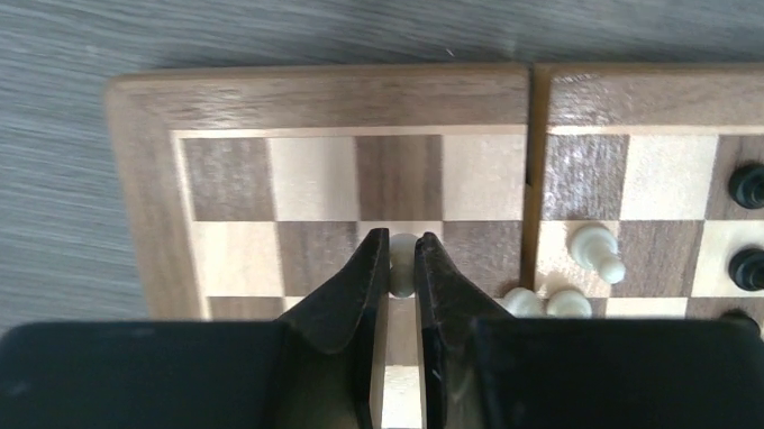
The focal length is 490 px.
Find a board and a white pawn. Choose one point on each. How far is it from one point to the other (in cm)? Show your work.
Board: pixel (278, 160), depth: about 16.7 cm
White pawn: pixel (592, 247), depth: about 16.5 cm
Offset across the image: about 11.1 cm
Depth offset = 16.7 - 16.5 = 0.2 cm
Distance = sqrt(offset across the image^2 + depth offset^2) = sqrt(11.1^2 + 0.2^2) = 11.1 cm
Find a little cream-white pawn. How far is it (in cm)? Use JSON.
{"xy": [400, 240], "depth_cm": 13.0}
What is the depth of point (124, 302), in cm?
21.7
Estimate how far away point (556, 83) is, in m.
0.157
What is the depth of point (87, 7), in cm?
18.0
